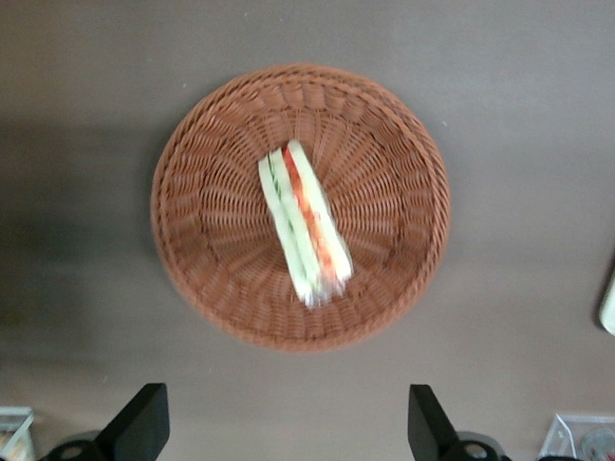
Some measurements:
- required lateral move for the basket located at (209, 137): Left.
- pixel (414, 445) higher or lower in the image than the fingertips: Lower.
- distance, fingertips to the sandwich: 218 mm.
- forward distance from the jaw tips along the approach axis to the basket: 256 mm.
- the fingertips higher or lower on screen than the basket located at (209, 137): Lower.
